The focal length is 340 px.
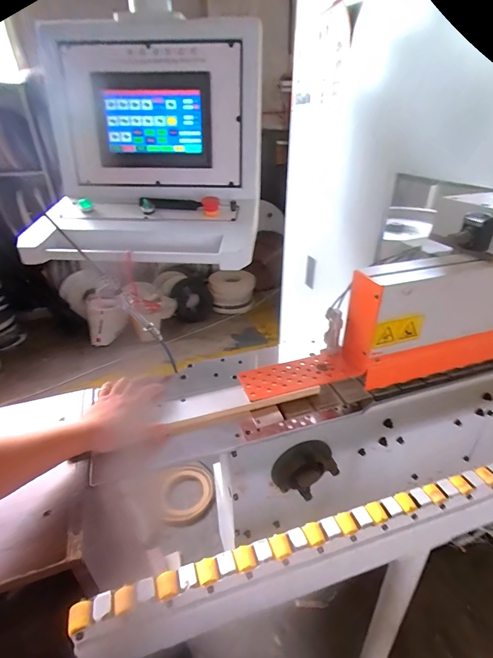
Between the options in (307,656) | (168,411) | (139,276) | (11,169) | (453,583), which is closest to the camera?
(168,411)

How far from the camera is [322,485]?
77.2 centimetres

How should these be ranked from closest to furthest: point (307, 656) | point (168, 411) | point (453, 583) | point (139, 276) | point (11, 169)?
point (168, 411), point (307, 656), point (453, 583), point (11, 169), point (139, 276)

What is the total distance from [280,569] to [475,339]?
0.579 m

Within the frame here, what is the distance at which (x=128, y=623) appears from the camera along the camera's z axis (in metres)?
0.405

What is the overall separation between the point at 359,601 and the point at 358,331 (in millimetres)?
925

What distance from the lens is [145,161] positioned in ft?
2.632

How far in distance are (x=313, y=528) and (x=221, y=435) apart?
247 mm

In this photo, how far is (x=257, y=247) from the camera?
286.2cm

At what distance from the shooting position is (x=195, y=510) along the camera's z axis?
1357 mm

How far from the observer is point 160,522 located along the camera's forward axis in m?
1.320

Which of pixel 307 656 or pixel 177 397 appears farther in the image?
pixel 307 656

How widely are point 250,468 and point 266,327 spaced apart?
1874 mm

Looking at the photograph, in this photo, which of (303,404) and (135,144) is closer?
(303,404)

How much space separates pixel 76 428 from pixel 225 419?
0.259 m

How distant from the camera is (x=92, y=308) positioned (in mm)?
2388

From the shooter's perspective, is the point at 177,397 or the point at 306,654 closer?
the point at 177,397

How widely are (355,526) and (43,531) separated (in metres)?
0.430

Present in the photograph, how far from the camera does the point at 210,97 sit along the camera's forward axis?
749 millimetres

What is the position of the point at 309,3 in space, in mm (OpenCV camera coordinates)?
(147, -757, 800)

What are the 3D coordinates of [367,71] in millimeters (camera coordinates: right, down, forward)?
(265, -563, 752)

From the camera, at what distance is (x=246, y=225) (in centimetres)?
72.4

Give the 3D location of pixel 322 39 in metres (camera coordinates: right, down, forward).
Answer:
(0.178, -0.683, 0.811)
